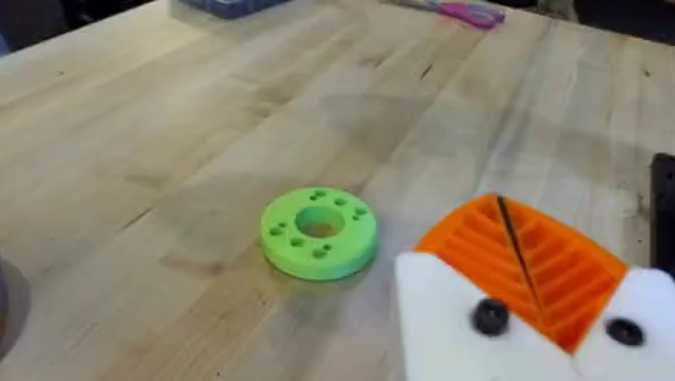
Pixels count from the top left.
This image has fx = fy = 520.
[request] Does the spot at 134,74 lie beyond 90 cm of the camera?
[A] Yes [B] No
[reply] [B]
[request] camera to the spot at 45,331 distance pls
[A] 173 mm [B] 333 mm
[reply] [B]
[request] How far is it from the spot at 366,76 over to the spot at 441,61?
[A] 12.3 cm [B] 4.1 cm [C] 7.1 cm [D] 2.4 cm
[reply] [A]
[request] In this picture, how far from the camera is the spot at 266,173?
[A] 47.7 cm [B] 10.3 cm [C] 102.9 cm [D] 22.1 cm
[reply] [A]
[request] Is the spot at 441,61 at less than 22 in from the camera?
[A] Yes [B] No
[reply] [B]
